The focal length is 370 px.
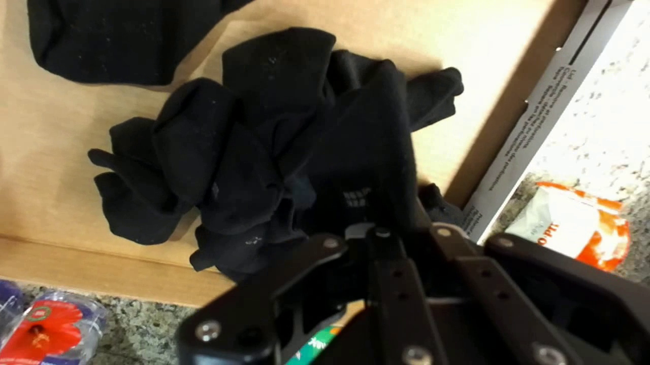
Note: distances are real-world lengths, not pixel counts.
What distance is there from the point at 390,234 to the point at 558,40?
0.800 ft

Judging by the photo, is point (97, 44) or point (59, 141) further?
point (59, 141)

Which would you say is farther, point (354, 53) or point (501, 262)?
point (354, 53)

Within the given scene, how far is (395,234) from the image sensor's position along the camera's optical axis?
0.129 m

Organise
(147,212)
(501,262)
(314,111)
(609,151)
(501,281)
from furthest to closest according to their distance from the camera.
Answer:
(609,151), (147,212), (314,111), (501,262), (501,281)

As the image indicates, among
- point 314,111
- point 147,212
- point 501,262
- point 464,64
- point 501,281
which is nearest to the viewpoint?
point 501,281

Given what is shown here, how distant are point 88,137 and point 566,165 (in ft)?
1.302

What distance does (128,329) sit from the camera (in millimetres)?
368

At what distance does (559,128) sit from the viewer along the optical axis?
320mm

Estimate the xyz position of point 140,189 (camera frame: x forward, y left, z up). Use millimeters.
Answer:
(236, 118, -4)

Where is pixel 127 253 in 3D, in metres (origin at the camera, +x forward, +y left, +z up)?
(0.320, 0.172, -0.061)

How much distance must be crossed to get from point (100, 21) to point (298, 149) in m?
0.144

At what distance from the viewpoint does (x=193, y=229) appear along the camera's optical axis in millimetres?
317

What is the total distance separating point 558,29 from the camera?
0.891 ft

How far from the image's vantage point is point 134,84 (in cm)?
25.6

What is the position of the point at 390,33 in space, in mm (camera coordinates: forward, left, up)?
(260, -44, 104)

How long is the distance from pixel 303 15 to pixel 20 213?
26.6cm

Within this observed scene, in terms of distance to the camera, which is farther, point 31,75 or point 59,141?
point 59,141

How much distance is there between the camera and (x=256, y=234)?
0.290 meters

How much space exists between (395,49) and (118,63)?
0.609 feet

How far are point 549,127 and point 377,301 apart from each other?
9.77 inches

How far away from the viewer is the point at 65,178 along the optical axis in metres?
0.283

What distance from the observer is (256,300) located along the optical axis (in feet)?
0.310
